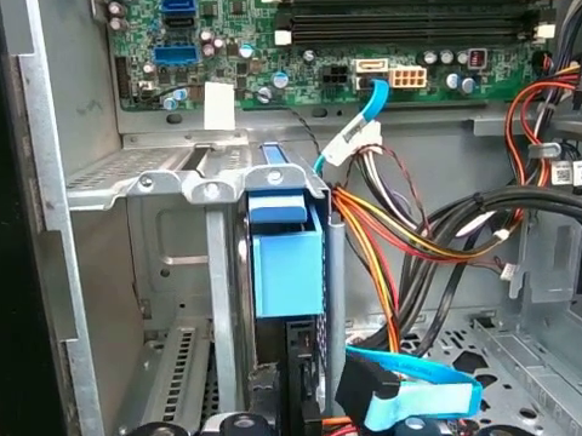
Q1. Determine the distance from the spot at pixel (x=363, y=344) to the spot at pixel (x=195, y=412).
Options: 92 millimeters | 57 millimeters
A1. 92 millimeters

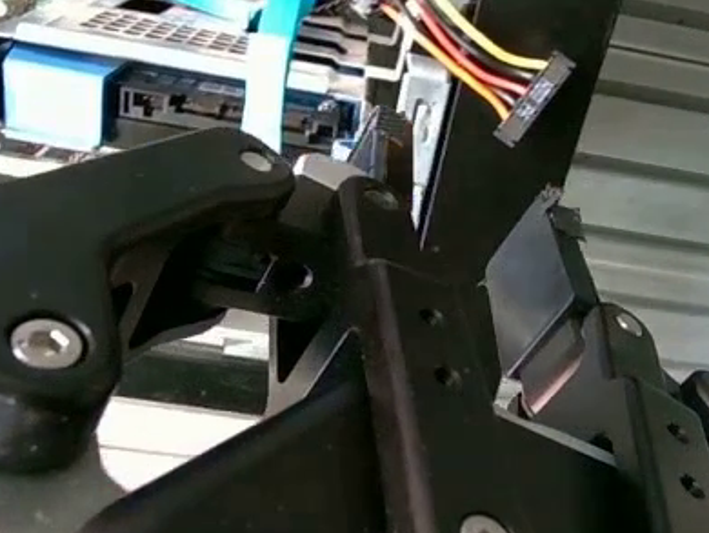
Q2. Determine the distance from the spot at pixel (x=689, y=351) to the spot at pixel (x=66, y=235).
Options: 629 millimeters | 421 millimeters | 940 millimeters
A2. 421 millimeters

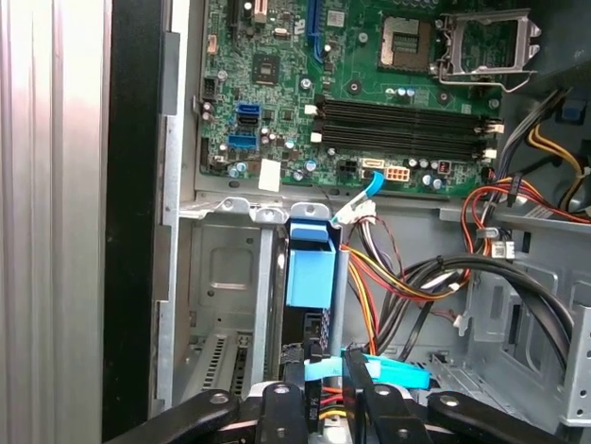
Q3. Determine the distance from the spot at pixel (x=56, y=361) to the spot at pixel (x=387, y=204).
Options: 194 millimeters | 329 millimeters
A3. 329 millimeters

